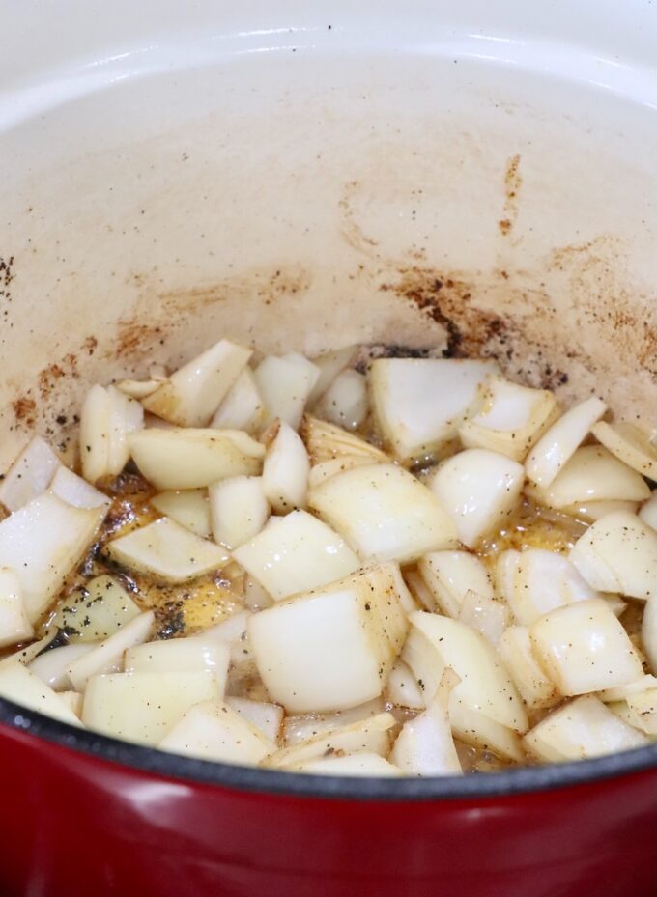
Operator: Please report the distance between the lens and point [385, 609]. (in millimeters)
Robot: ~323 mm
Operator: Please report the distance between the lens and point [642, 59]. (in millimeters)
Robot: ~322 mm
Operator: Please report the distance between the lens and the chopped onion piece at [331, 642]. (in millimeters)
Robot: ~316 mm
Operator: Please report the distance between the lens and the diced onion at [384, 513]. (in millimeters)
Robot: ~344 mm
Operator: Please report the distance between the lens and point [434, 228]. (in millimeters)
Robot: ~358 mm
